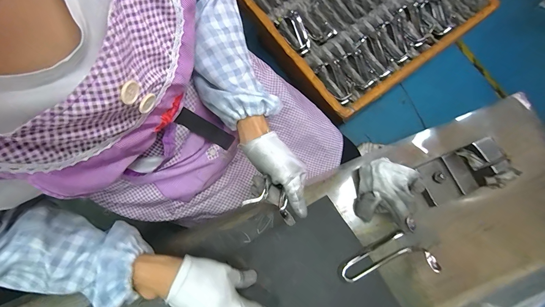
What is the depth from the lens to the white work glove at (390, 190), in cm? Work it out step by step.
Opposite edges: (402, 164), (402, 230)
True size across the line of sight ≈ 9.3 cm
Apparent size = 230 - 164 = 66 px
Focal length ≈ 280 px
Distance = focal length × true size / apparent size = 280 × 9.3 / 66 = 39.5 cm
